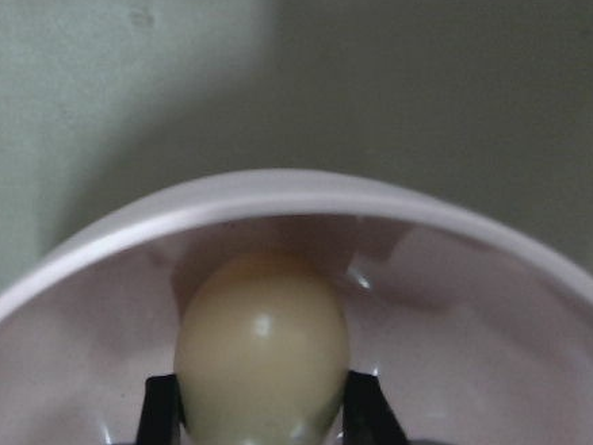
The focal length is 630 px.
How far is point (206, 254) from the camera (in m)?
0.160
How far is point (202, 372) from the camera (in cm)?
14.2
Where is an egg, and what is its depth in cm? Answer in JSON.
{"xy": [263, 337], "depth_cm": 13.9}
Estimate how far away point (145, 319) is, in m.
0.167
